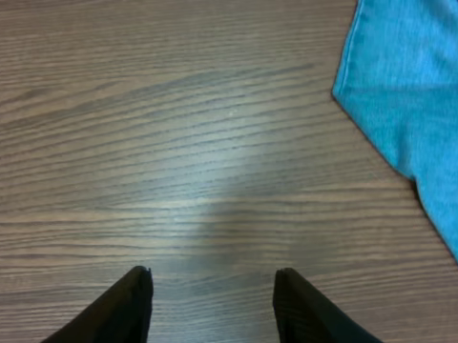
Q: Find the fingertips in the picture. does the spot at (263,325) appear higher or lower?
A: In the picture, the spot at (263,325) appears lower than the fingertips.
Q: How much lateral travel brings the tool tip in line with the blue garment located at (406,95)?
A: Seen from the wrist camera, the blue garment located at (406,95) is offset from the fingertips by 6.9 inches to the right.
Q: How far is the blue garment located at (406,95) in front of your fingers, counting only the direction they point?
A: The approach-axis offset between the TCP and the blue garment located at (406,95) is 8.3 inches.
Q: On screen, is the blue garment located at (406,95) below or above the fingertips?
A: In the 2D image, the blue garment located at (406,95) is above the fingertips.
